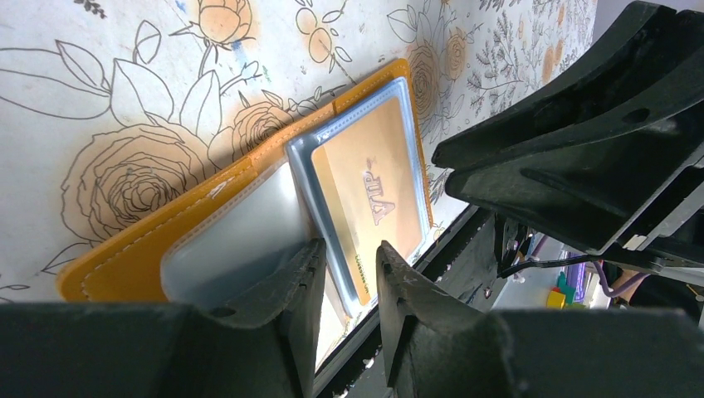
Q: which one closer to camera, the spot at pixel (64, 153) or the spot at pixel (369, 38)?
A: The spot at pixel (64, 153).
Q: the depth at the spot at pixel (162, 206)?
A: 10.1 centimeters.
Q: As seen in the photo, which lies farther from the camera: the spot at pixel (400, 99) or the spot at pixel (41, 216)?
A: The spot at pixel (400, 99).
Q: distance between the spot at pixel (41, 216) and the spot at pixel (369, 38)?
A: 13.0 centimeters.
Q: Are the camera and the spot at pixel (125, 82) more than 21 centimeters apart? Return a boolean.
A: False
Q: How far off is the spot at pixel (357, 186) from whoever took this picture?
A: 15.1 centimeters.
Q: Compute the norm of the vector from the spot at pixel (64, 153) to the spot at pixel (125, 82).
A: 2.2 centimeters.
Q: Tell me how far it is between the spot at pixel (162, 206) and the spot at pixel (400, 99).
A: 10.6 centimeters.
